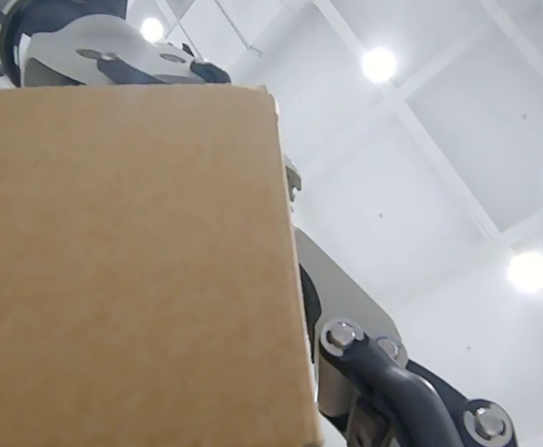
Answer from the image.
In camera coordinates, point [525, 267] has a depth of 15.9 ft.
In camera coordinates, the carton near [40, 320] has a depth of 0.2 ft.
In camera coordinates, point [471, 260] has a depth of 17.3 ft.
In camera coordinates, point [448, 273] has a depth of 18.0 ft.
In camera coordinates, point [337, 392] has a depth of 0.3 ft.
